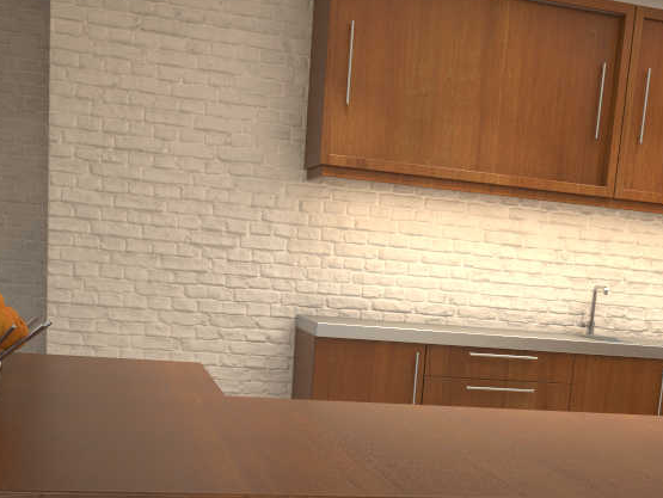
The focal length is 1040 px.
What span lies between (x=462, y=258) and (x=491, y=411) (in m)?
3.71

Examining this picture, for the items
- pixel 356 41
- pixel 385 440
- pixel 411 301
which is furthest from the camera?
pixel 411 301

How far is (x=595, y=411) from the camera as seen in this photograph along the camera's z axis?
5.76 m

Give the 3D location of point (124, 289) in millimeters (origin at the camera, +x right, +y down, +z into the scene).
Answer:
(-1108, 231, 5832)

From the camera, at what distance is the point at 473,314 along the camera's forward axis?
624 cm

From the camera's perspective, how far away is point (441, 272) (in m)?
6.19

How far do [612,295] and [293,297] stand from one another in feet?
6.53

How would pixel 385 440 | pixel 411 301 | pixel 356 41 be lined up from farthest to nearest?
pixel 411 301, pixel 356 41, pixel 385 440

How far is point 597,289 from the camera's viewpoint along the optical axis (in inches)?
252

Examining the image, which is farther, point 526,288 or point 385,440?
point 526,288

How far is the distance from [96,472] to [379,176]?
4212 millimetres

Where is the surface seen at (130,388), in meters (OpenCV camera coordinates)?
(-0.47, 0.32, 2.47)

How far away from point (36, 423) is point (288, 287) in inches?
161

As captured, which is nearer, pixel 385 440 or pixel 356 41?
pixel 385 440

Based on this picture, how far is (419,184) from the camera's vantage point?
570 centimetres

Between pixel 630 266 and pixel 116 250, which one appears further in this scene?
pixel 630 266

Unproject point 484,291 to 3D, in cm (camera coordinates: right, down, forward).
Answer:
(91, 25, 625)

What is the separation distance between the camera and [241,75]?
5955mm

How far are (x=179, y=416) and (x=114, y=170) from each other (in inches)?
152

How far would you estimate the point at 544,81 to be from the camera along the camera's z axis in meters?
5.90

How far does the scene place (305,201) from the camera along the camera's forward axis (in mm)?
6028

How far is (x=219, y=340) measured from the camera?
593 cm

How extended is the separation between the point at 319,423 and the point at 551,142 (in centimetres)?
406
